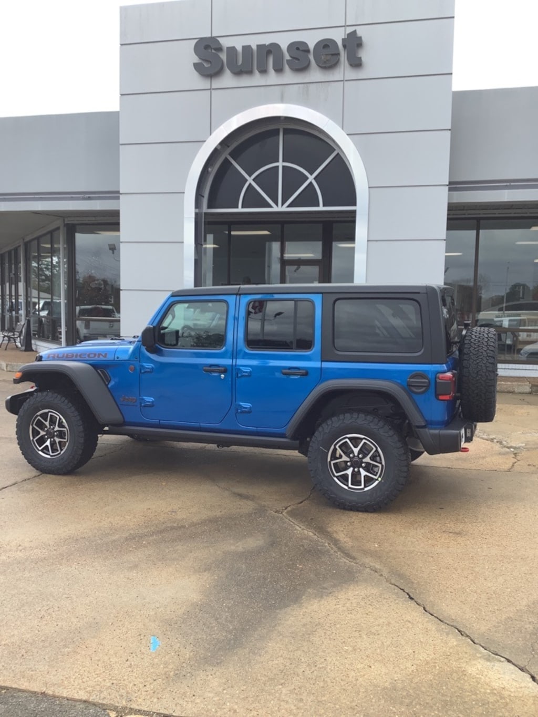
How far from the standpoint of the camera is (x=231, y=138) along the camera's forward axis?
10.8m

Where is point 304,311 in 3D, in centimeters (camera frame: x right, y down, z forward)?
(32, -42, 495)

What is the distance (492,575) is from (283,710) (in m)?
1.86

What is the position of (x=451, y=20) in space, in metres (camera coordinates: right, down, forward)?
(3.15, -5.85, 9.72)

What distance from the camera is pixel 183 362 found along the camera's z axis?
17.2 ft

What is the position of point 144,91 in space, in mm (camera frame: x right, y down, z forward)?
(-2430, -5229, 11000)

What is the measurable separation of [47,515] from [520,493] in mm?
4281

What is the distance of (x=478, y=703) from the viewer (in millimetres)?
2469

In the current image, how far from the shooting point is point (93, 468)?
6.02 metres

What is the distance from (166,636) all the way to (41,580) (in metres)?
1.05

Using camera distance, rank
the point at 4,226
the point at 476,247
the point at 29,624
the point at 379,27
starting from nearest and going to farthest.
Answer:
the point at 29,624
the point at 379,27
the point at 476,247
the point at 4,226

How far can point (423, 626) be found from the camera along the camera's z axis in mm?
3066

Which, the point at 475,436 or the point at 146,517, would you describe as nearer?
the point at 146,517

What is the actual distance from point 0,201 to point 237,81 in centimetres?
645

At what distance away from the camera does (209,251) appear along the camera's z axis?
12.7 metres

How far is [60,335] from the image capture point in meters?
16.0

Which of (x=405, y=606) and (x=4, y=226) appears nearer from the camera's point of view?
(x=405, y=606)

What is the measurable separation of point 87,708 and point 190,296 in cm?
358

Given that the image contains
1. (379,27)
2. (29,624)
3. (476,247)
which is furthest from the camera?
(476,247)

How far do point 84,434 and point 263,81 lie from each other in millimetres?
7972

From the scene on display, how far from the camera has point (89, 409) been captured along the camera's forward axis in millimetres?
5680

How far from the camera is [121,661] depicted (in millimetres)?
2766

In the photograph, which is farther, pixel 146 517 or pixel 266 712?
pixel 146 517
